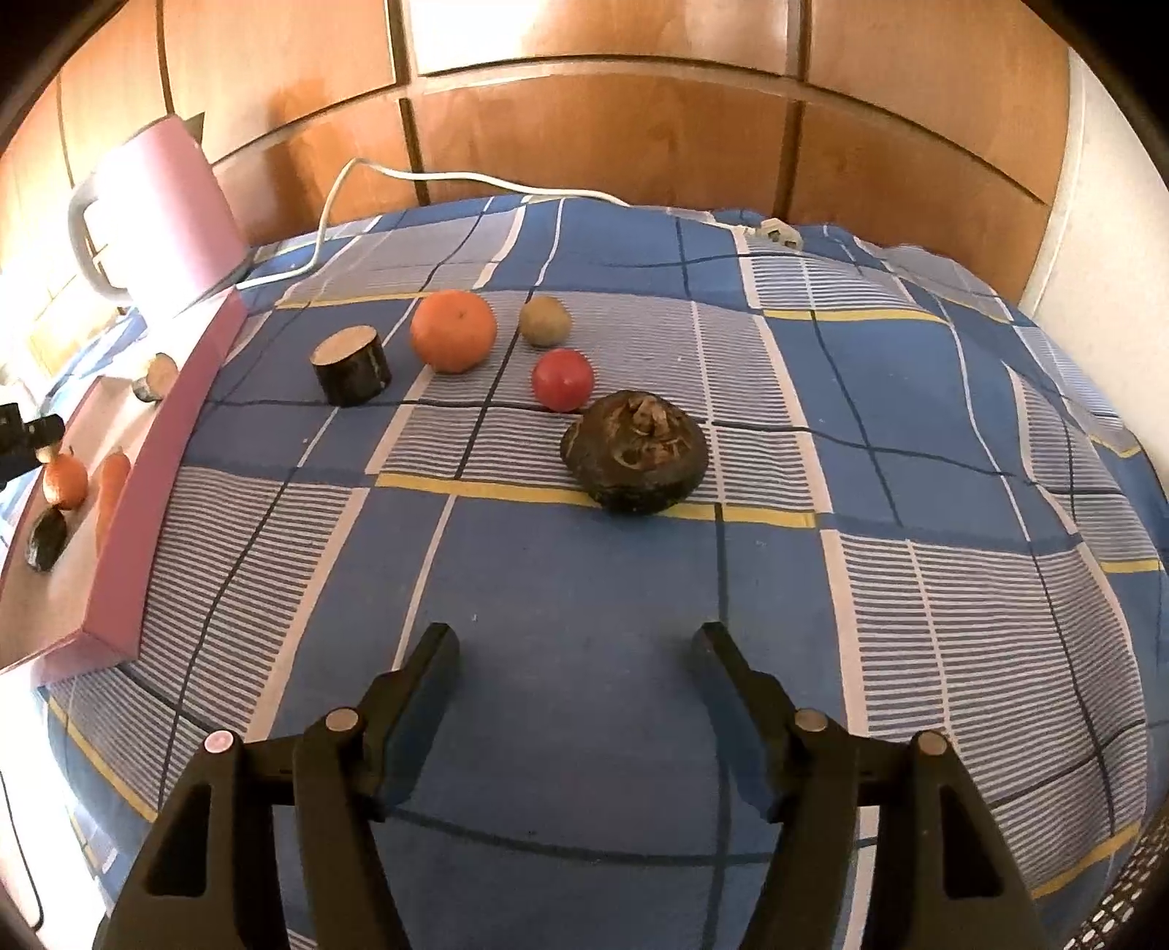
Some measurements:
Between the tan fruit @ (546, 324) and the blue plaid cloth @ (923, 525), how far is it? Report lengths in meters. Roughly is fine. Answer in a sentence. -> The direct distance between the blue plaid cloth @ (923, 525) and the tan fruit @ (546, 324) works out to 0.19 meters.
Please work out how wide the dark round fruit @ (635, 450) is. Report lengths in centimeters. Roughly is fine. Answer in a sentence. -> Measured across, the dark round fruit @ (635, 450) comes to 4 centimeters.
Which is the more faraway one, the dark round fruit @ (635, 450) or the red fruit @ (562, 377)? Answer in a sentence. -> Between the dark round fruit @ (635, 450) and the red fruit @ (562, 377), the greater distance from the camera belongs to the red fruit.
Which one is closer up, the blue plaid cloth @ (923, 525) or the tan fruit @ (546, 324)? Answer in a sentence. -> For the blue plaid cloth @ (923, 525) versus the tan fruit @ (546, 324), closer to the camera is the blue plaid cloth.
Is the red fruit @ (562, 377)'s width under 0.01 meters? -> no
